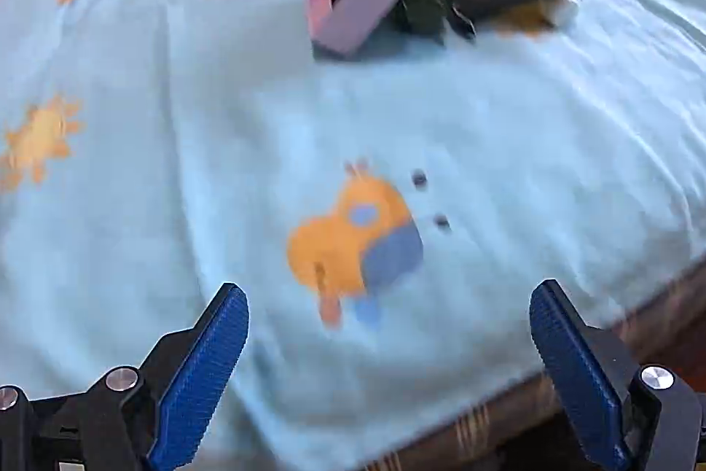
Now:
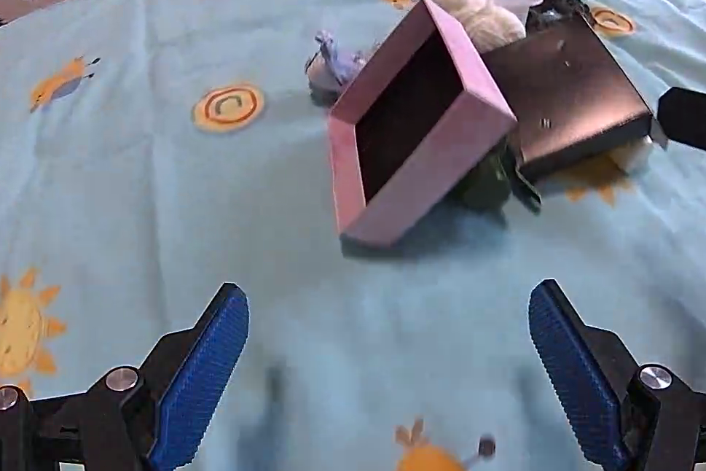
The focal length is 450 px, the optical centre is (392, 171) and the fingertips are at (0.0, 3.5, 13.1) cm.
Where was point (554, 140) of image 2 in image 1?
out of view
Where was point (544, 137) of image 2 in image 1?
out of view
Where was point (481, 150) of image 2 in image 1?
out of view
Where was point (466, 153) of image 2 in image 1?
out of view
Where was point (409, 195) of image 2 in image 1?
[363, 4]
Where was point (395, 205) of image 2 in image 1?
[353, 13]
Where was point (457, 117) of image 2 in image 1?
out of view
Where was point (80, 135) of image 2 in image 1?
[103, 15]
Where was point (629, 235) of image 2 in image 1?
[551, 60]
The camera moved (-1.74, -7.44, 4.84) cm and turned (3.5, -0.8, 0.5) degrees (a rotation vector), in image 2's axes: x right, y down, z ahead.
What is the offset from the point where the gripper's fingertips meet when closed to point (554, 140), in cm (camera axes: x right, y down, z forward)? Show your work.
In image 1: out of view, so can't triangulate
Estimated depth ~ 18.7 cm
Right of the camera ~ 7.1 cm
Down from the camera ~ -1.4 cm
Offset = (right, down, depth) - fingertips = (7.1, -1.4, 18.7) - (0.0, 3.5, 13.1) = (7.1, -4.9, 5.6) cm
Between the fingers? no
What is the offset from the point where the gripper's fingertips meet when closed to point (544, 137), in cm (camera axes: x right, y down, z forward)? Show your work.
In image 1: out of view, so can't triangulate
Estimated depth ~ 19.0 cm
Right of the camera ~ 6.7 cm
Down from the camera ~ -1.5 cm
Offset = (right, down, depth) - fingertips = (6.7, -1.5, 19.0) - (0.0, 3.5, 13.1) = (6.7, -5.0, 5.9) cm
Between the fingers? no
